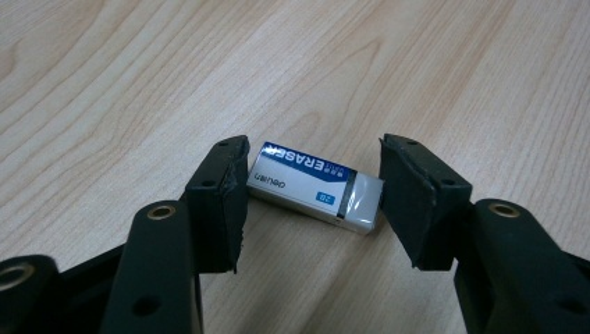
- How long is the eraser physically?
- roughly 4.1 cm
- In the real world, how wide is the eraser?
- roughly 1.7 cm
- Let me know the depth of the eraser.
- roughly 9.2 cm
